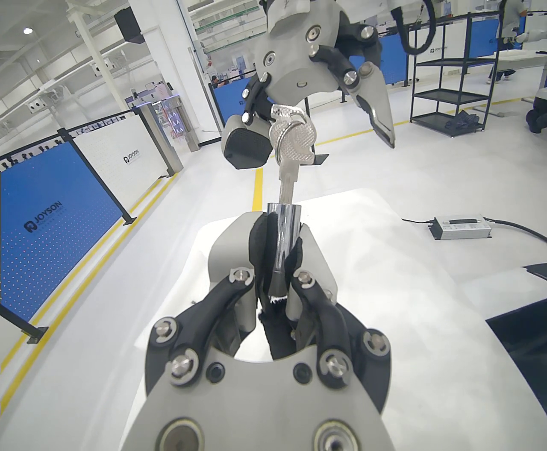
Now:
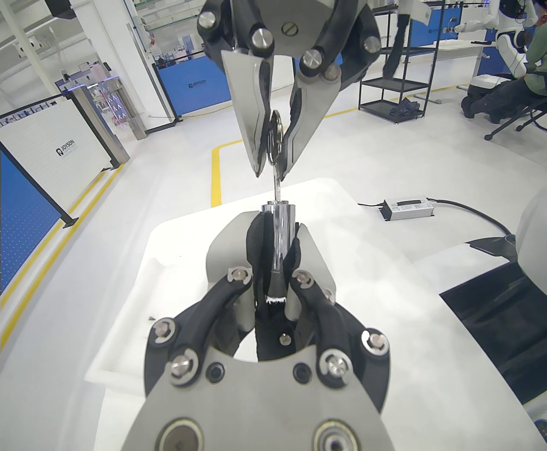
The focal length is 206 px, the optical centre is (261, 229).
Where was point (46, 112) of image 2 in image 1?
[116, 125]
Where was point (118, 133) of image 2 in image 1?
[175, 146]
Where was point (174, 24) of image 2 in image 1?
[229, 46]
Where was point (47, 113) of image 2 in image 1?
[117, 126]
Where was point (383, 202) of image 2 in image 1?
[434, 220]
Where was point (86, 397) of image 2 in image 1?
[125, 376]
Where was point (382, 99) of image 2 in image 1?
[436, 111]
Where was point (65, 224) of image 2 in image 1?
[125, 222]
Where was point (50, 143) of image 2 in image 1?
[119, 152]
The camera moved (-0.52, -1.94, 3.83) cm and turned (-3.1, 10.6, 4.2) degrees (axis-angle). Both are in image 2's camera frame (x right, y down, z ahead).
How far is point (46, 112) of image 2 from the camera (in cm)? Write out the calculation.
In image 1: (116, 125)
Lens distortion: too large to triangulate
Estimated depth ~ 212.7 cm
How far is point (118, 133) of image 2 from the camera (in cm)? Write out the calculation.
In image 1: (175, 146)
Lens distortion: too large to triangulate
Estimated depth ~ 429.0 cm
